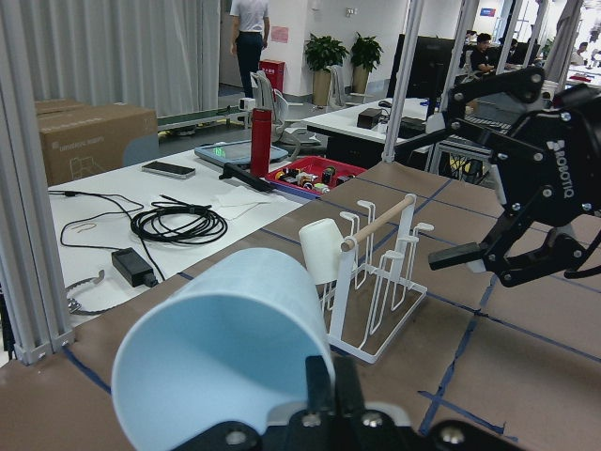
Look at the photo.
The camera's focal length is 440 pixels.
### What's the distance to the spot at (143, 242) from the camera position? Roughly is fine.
1012mm

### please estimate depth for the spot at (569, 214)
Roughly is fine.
287mm

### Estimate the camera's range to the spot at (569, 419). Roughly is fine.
568mm

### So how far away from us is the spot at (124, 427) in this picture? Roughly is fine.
146mm

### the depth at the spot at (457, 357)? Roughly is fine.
655mm

